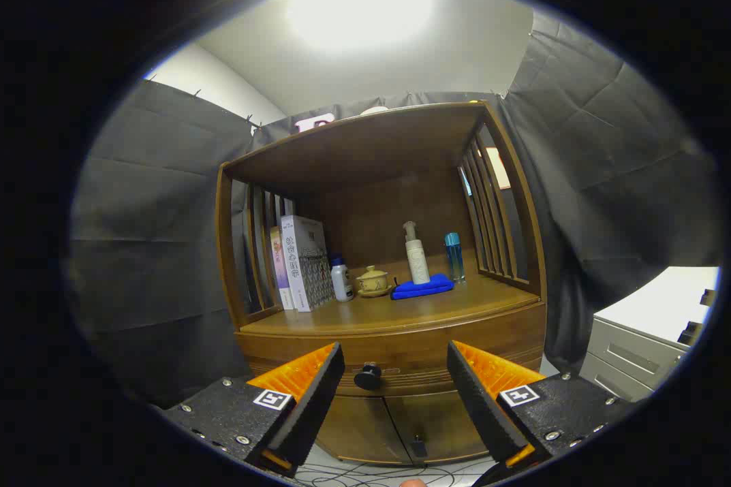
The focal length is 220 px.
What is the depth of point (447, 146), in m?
0.455
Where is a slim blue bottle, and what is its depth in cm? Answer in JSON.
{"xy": [454, 247], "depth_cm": 53.1}
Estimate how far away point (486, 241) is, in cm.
51.0
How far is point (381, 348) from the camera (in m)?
0.285
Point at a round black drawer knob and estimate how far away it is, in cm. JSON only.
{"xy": [368, 375], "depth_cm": 25.5}
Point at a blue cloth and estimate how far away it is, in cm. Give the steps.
Pixel: (411, 290)
Edge pixels: (394, 291), (451, 280)
Apparent size = sqrt((451 - 394)^2 + (291 - 280)^2) = 58 px
Actual size: about 12.8 cm
Depth = focal length * actual size / apparent size = 220 * 12.8 / 58 = 48.6 cm
